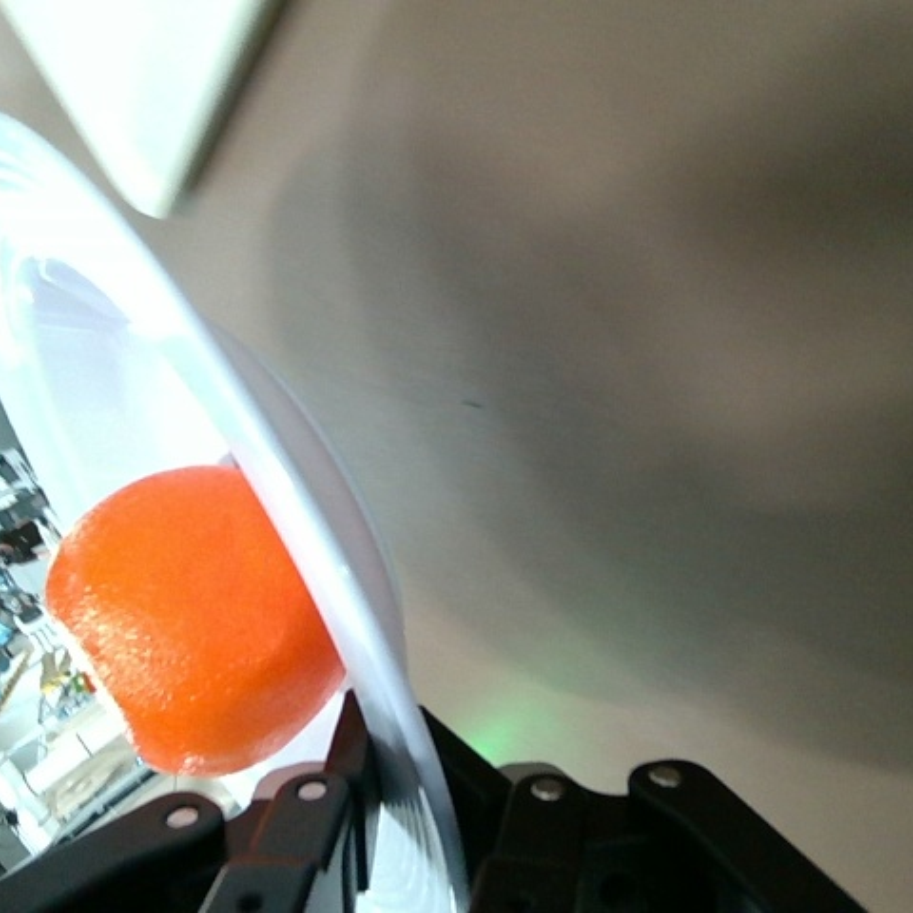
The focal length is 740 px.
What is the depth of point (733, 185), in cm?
14.0
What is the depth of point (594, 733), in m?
0.304
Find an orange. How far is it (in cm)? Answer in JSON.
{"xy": [185, 619], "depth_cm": 13.4}
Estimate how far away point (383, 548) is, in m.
0.130
